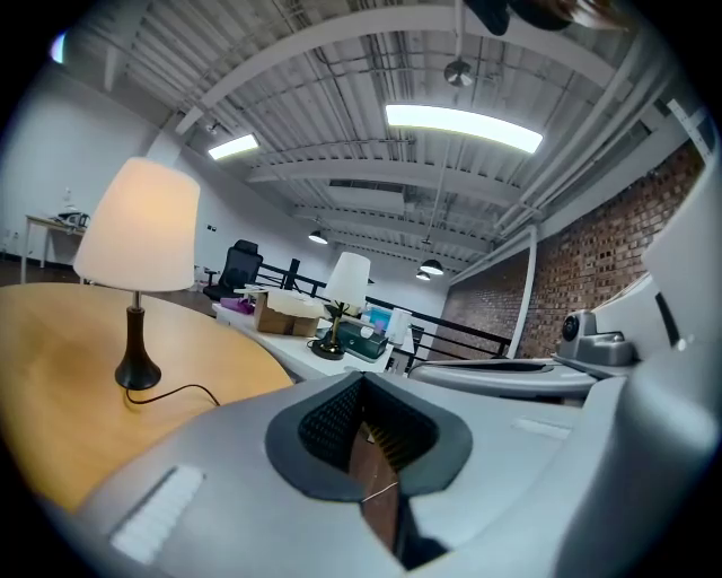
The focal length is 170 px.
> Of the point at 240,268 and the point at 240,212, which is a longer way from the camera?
The point at 240,212.
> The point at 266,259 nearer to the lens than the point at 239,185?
No.
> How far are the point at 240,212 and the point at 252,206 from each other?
0.35 meters.
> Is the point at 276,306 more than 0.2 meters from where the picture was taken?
Yes.
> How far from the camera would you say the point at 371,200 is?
2.93 meters.
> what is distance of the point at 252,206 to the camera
3.58 meters.
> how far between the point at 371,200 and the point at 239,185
3.05 meters.
